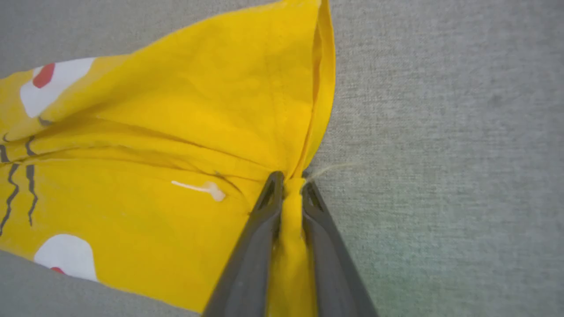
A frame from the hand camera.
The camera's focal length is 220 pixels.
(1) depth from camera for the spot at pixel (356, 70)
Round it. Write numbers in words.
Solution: Four inches
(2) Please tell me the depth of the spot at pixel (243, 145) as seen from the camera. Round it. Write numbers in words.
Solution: Four inches
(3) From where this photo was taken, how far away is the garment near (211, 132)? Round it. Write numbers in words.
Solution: Four inches
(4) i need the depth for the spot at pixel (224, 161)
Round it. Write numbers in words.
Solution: Four inches
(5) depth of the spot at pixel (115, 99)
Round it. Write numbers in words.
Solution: Four inches
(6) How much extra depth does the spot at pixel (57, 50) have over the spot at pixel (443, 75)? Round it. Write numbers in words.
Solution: Three inches
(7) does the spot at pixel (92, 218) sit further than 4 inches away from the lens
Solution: Yes
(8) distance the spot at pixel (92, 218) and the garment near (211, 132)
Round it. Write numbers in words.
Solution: Four inches
